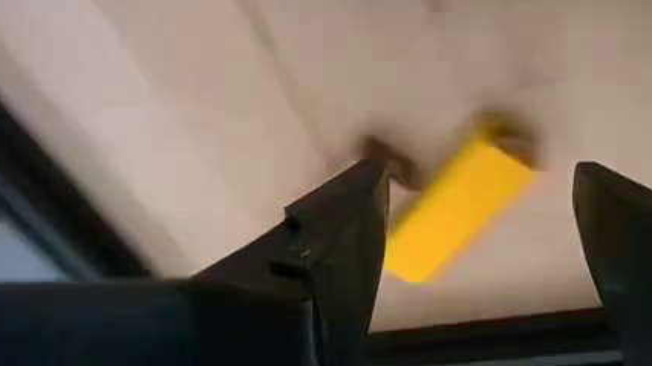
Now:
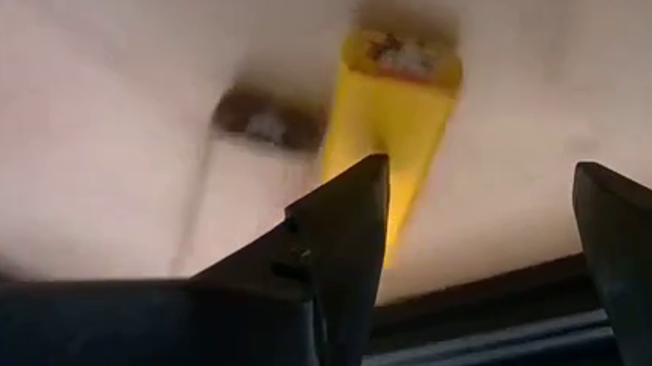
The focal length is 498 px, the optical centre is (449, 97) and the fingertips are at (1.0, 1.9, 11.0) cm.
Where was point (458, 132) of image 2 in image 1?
[516, 203]
